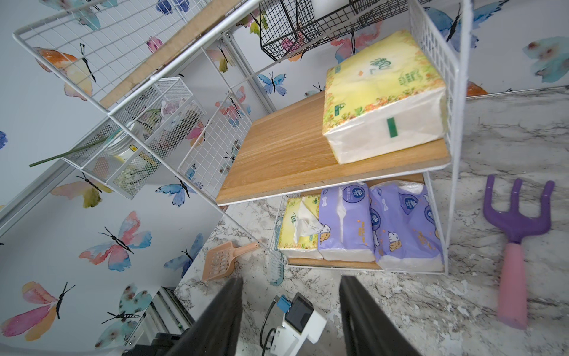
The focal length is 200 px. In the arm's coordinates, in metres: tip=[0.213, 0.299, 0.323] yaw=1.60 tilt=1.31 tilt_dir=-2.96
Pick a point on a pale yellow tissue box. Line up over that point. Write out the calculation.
Pale yellow tissue box: pixel (385, 95)
Going straight down, the gripper lands: below the picture
Offset right in the picture ≈ 0.086 m
Offset up in the picture ≈ 0.127 m
Picture right, in the arm's axes = (cos(yaw), sin(yaw)) = (cos(1.60), sin(1.60)) = (-0.029, 1.000)
Picture up, in the arm's axes = (-sin(yaw), cos(yaw)) = (-1.000, -0.029)
Move = offset right · picture right + offset up · picture up = 0.086 · (-0.029, 1.000) + 0.127 · (-1.000, -0.029) = (-0.129, 0.082) m
New position = tip + move = (0.213, 0.299) + (-0.129, 0.082) = (0.084, 0.381) m
Distance to move = √((-0.129)² + 0.082²) = 0.153 m
Lined up before moving (within 0.02 m)? 0.153 ≥ 0.02, so no
